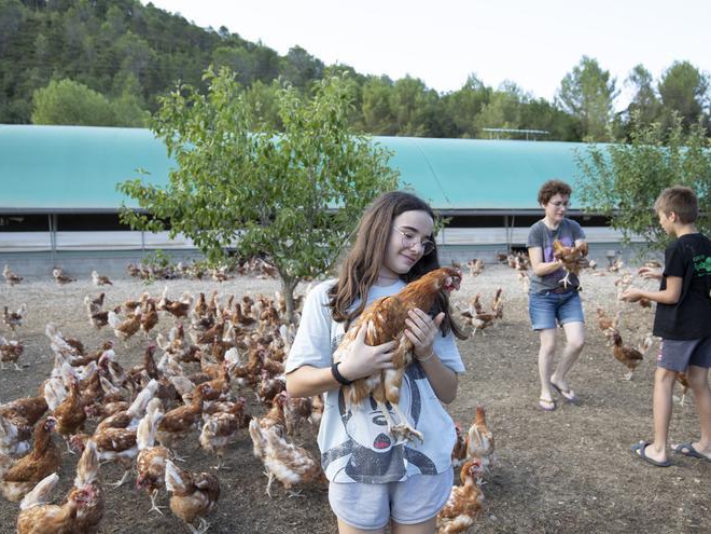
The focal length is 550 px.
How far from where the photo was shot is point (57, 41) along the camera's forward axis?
74.1 metres

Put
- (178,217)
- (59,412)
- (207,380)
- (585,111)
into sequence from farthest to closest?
(585,111), (178,217), (207,380), (59,412)

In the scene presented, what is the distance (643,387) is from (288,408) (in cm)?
457

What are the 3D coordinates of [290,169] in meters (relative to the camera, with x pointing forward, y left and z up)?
(7.26, 0.85, 1.27)

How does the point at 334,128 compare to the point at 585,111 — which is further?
the point at 585,111

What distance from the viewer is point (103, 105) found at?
4634 cm

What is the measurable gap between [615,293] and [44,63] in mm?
75413

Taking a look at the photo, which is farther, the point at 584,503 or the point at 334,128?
the point at 334,128

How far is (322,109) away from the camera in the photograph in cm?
702

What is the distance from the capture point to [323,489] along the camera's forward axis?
4.42m

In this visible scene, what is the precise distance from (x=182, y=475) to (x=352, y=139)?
5358 millimetres

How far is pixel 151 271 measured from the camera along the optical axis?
1751 centimetres

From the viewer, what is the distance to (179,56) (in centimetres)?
7596

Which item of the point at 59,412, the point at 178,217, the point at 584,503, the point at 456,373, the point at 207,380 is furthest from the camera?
the point at 178,217

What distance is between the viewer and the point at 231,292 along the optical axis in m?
15.5

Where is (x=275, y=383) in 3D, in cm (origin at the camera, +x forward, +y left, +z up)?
(587, 84, -123)

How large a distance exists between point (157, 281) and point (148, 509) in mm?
14262

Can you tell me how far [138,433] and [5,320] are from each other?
268 inches

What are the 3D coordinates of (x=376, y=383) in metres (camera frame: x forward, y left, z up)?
(2.09, -0.08, -0.44)

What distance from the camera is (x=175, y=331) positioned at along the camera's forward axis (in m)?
8.15

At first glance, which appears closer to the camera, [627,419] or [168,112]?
[627,419]

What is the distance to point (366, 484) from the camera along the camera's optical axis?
205cm

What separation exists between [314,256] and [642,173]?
762 cm
